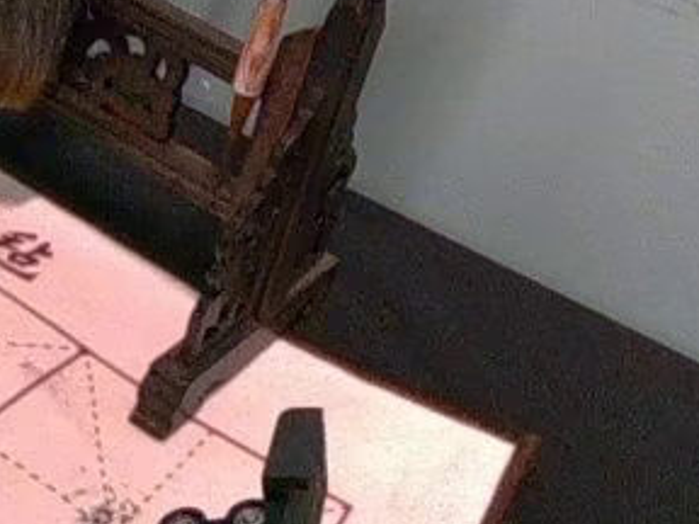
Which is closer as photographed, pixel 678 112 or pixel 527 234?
pixel 678 112

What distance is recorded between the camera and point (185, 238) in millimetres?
388

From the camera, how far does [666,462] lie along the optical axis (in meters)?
0.360

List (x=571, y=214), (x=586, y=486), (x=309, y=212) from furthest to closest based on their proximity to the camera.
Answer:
(x=571, y=214), (x=586, y=486), (x=309, y=212)

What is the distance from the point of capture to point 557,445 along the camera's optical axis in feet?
1.157

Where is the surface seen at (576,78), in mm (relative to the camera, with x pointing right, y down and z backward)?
(95, -77, -390)

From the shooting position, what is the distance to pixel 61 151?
41.0 centimetres

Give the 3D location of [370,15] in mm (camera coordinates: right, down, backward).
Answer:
(6, -71, -272)

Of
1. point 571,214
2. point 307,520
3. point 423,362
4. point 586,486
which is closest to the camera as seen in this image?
point 307,520

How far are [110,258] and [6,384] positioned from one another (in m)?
0.071

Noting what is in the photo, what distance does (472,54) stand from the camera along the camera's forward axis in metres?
0.404

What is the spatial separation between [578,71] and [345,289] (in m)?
0.132

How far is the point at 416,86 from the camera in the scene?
42.1cm

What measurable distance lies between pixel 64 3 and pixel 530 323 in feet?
0.732

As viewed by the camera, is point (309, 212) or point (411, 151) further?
point (411, 151)

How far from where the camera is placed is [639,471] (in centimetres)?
35.2

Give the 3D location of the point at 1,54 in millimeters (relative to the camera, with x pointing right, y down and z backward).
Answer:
(-109, -66, -311)

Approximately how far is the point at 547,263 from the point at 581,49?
100 millimetres

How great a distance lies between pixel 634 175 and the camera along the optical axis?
0.397 m

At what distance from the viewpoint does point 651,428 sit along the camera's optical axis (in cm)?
37.5

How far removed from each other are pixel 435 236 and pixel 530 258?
4.5cm

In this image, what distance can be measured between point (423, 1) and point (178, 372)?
0.635ft

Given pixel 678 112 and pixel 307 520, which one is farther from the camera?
pixel 678 112
